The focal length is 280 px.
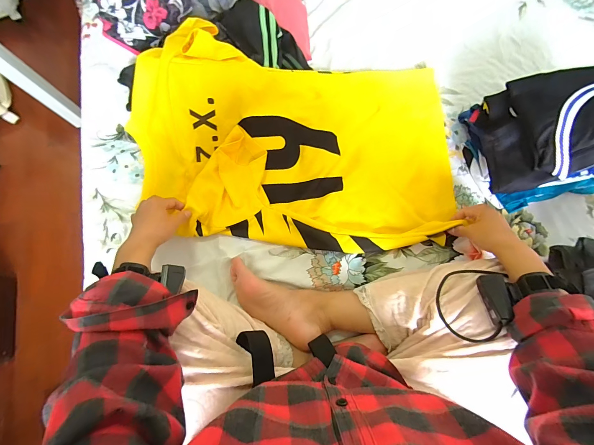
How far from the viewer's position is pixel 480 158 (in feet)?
1.952

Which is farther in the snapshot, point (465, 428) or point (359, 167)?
point (359, 167)

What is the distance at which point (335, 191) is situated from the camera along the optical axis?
1.876ft

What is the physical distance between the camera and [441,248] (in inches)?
22.34

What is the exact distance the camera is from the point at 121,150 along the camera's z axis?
0.578 metres

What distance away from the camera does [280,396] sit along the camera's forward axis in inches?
11.80

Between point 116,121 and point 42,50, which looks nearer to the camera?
point 116,121

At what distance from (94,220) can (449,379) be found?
2.229 ft

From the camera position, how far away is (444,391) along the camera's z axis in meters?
0.412

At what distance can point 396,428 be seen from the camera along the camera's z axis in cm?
22.3

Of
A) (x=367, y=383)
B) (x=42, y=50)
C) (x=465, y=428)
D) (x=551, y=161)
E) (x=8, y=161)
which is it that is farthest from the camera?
(x=42, y=50)

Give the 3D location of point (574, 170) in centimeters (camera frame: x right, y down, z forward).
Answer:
(46.9, -8.9, 46.8)

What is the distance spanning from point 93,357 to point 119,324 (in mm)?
36

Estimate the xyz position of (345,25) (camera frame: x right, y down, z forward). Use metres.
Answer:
(0.120, -0.488, 0.686)

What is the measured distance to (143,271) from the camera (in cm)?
37.5

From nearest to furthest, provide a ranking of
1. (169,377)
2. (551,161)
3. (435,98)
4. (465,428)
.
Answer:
(465,428), (169,377), (551,161), (435,98)

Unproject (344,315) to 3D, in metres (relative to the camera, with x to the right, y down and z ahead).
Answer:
(0.084, 0.165, 0.491)

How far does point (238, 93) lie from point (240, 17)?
0.629ft

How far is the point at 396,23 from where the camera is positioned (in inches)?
27.21

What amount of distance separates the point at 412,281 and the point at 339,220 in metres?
0.176

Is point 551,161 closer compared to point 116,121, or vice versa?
point 551,161

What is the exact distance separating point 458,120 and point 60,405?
795 mm

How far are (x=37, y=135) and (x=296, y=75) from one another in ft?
3.785
